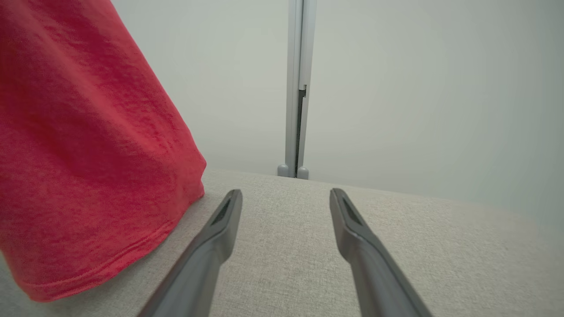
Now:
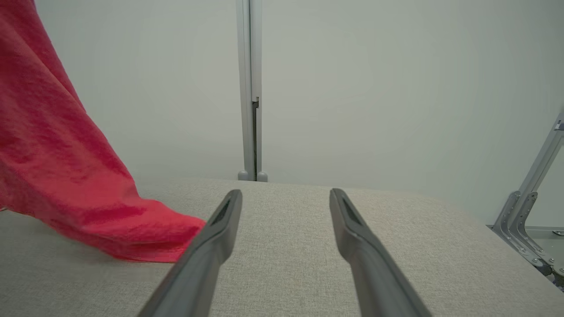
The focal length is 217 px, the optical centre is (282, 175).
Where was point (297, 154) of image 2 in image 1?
[344, 149]
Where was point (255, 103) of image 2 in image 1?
[302, 91]
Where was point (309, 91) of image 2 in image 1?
[365, 79]
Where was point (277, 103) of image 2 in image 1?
[327, 92]
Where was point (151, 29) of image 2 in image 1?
[198, 13]
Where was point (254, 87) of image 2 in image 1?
[302, 74]
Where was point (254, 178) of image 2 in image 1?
[295, 173]
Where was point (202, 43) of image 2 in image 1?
[249, 26]
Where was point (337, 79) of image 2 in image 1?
[399, 65]
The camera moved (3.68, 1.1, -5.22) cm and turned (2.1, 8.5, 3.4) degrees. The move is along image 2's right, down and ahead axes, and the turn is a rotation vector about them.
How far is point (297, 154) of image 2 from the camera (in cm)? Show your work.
Same point in image 1: (344, 149)
Lens distortion: small
Corrected for the turn = (344, 149) rotated by (-2.1, -8.5, -3.4) degrees = (309, 155)
Parallax in x = 309 - 297 = 12 px
Pixels from centre = 309 - 282 = 27 px
Depth = (focal length · move right - pixels from centre · move ahead) / parallax = (217 · 3.68 - 27 · (-5.22)) / 12 = (798.56 - (-140.94)) / 12 = 939.5 / 12 = 78.3 cm
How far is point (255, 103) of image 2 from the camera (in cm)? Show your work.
Same point in image 1: (302, 91)
Lens distortion: small
Corrected for the turn = (302, 91) rotated by (-2.1, -8.5, -3.4) degrees = (265, 100)
Parallax in x = 265 - 255 = 10 px
Pixels from centre = 265 - 282 = -17 px
Depth = (focal length · move right - pixels from centre · move ahead) / parallax = (217 · 3.68 - (-17) · (-5.22)) / 10 = (798.56 - 88.74) / 10 = 709.82 / 10 = 71.0 cm
